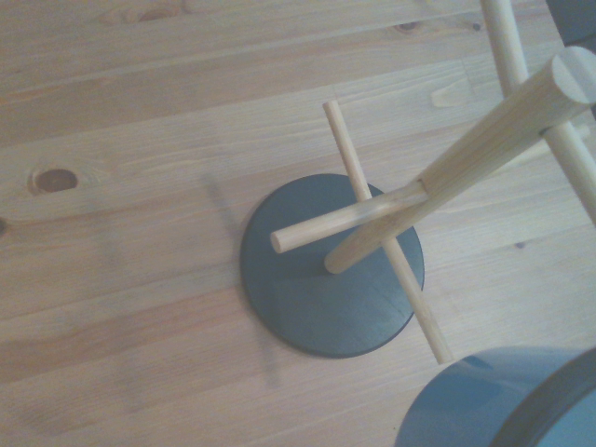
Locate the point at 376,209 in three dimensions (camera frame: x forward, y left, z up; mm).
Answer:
(251, -36, 9)

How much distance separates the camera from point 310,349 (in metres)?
0.447

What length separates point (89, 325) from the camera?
440 mm

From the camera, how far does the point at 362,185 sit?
354 mm

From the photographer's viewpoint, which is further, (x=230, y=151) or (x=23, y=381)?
(x=230, y=151)

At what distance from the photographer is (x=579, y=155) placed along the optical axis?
0.599ft

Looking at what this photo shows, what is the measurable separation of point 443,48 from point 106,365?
0.417 m

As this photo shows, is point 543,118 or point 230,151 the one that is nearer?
point 543,118

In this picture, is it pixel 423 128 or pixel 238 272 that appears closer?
pixel 238 272

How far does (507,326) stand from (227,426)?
0.823 ft

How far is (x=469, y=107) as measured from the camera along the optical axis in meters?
0.538

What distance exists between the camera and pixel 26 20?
19.31 inches

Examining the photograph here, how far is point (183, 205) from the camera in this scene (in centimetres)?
47.4

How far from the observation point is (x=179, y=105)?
49.4 centimetres

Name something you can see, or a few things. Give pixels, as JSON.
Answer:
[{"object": "mug", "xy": [507, 401]}]

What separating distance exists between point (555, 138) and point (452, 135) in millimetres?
350

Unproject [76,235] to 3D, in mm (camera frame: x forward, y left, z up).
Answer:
(455, 175, -4)

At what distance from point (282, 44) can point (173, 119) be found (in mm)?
125
